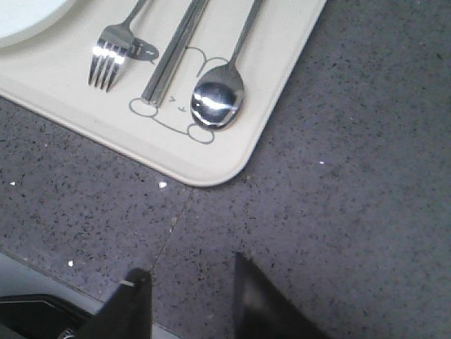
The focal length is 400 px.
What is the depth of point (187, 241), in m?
0.27
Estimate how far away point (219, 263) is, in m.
0.26
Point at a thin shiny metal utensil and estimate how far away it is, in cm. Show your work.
Pixel: (112, 46)
Edges: (101, 33), (130, 49)
Apparent span = √((130 − 101)² + (49 − 33)²) = 33 px
Physical span ≈ 2.4 cm
Distance from the camera = focal length × physical span / apparent span = 400 × 2.4 / 33 = 29.1 cm
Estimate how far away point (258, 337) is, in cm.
8.7
